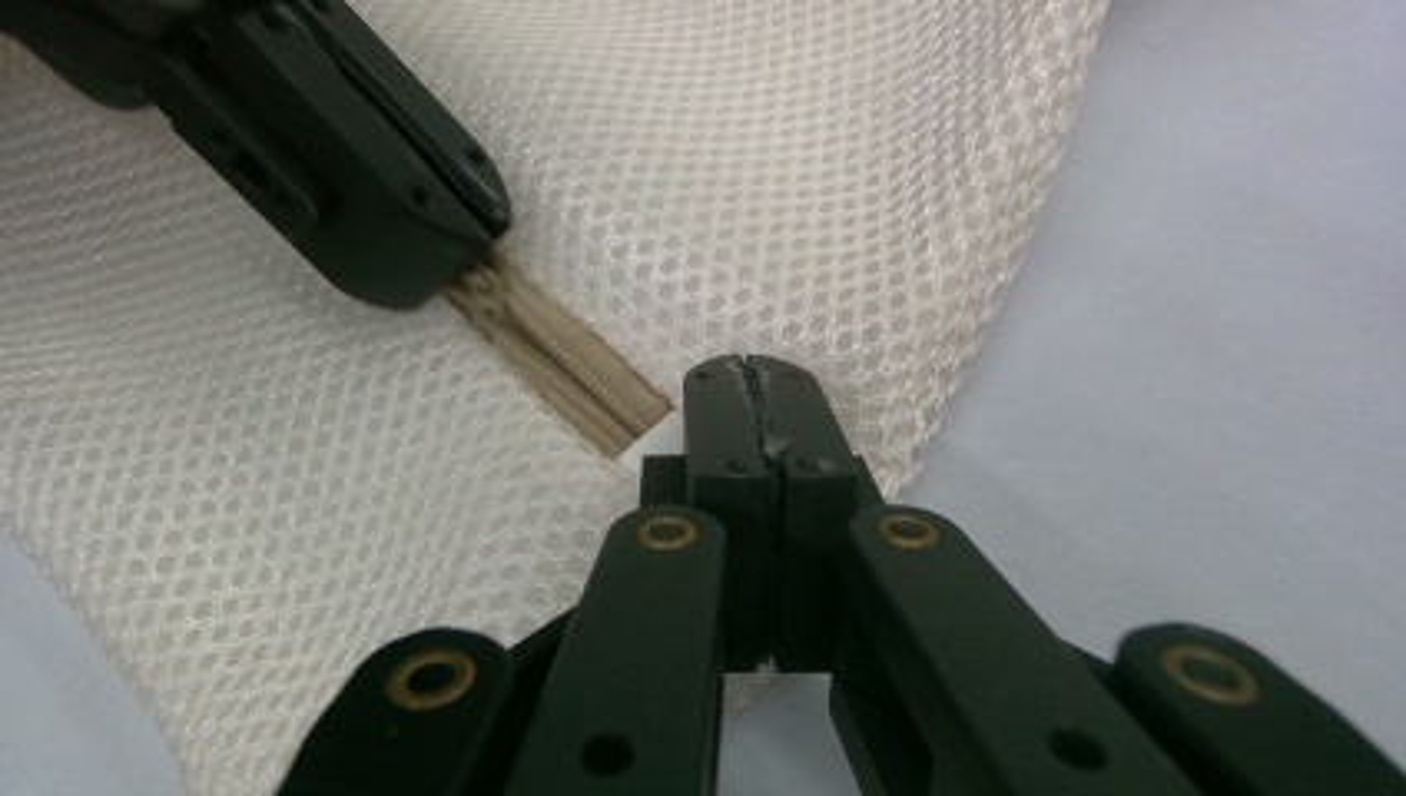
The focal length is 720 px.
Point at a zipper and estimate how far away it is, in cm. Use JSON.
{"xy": [555, 356], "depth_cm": 12.0}
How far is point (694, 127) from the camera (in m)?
0.14
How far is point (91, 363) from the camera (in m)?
0.12
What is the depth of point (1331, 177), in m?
0.12
